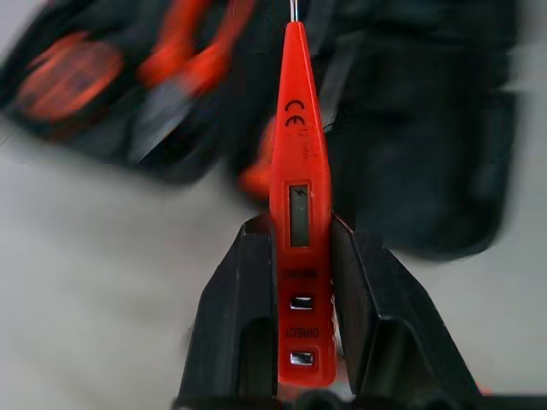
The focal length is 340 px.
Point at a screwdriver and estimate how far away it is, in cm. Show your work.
Position in the image: (301, 171)
Endpoints: (270, 194), (329, 192)
Span in pixels = sqrt((329 - 270)**2 + (194 - 192)**2) = 59 px
True span ~ 1.6 cm
Distance from the camera = focal length * true span / span in pixels = 340 * 1.6 / 59 = 9.2 cm
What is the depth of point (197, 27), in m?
0.20
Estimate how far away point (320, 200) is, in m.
0.09
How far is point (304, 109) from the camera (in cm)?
9.2
